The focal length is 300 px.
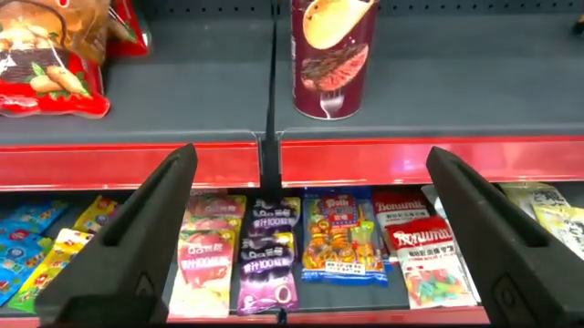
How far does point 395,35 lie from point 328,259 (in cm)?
39.1

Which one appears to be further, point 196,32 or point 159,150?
point 196,32

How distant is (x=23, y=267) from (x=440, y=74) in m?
0.784

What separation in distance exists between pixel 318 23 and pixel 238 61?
0.527ft

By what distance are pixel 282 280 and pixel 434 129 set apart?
1.332 ft

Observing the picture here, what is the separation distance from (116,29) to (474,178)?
0.400m

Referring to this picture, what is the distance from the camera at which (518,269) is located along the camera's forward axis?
0.074 metres

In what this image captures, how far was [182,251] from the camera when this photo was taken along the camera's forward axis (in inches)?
22.30

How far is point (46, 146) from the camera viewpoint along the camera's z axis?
25.1cm

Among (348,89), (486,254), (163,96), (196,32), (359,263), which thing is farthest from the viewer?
(359,263)

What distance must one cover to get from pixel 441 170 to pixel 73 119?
0.300m

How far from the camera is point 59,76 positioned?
267 mm

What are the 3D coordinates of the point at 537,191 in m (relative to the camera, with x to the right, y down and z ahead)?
(0.581, 0.054, 0.704)

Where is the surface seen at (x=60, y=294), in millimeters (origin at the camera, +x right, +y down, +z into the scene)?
(-49, 27, 63)

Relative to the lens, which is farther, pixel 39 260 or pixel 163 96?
pixel 39 260

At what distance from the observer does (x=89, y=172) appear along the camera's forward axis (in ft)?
0.839

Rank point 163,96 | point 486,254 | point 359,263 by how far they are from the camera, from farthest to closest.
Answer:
point 359,263, point 163,96, point 486,254

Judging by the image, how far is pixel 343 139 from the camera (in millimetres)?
244

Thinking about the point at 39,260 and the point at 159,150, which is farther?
the point at 39,260

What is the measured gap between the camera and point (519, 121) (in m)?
0.254

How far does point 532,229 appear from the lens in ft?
0.266

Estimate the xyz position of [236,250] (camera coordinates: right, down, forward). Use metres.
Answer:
(-0.107, 0.159, 0.588)

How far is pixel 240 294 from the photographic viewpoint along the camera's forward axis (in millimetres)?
536
